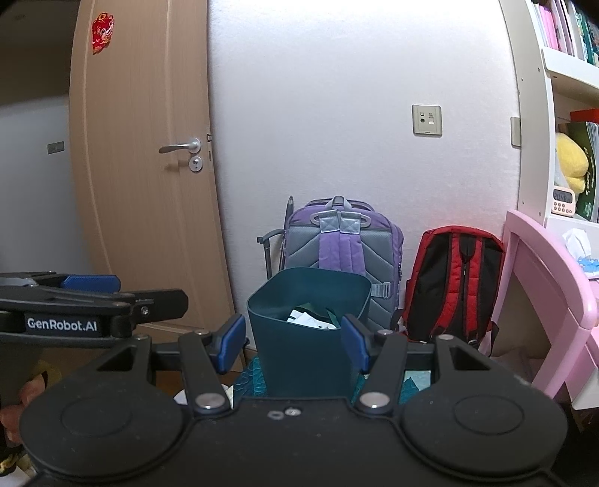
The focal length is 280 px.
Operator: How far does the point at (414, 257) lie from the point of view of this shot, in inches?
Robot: 31.1 in from the camera.
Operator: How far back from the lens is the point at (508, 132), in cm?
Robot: The camera is 53.8 cm from the point at (508, 132).
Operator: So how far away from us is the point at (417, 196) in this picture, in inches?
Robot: Around 28.6 in.
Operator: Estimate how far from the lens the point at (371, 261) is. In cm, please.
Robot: I'd say 67.0 cm.
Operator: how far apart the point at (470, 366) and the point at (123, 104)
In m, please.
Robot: Best guess: 1.198 m.
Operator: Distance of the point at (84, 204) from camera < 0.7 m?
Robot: no
